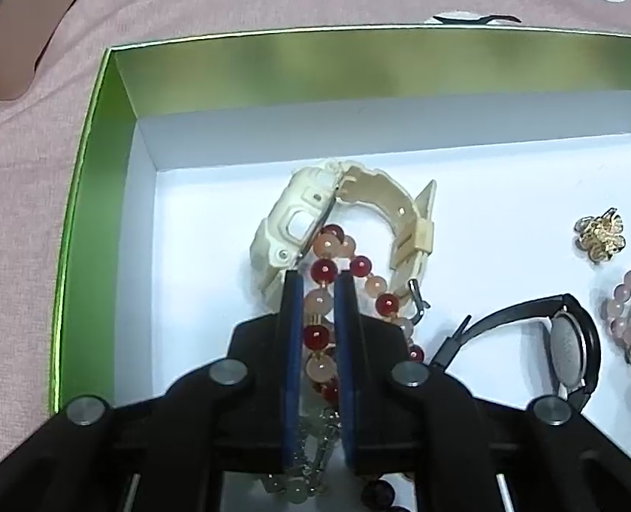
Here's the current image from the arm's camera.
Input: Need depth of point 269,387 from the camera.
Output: ~8.4 centimeters
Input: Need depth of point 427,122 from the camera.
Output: ~18.3 centimeters
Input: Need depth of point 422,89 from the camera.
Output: ~16.5 centimeters
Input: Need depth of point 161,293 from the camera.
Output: ~17.0 centimeters
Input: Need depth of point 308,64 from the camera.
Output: ~14.7 centimeters
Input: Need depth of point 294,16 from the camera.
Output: ~24.4 centimeters
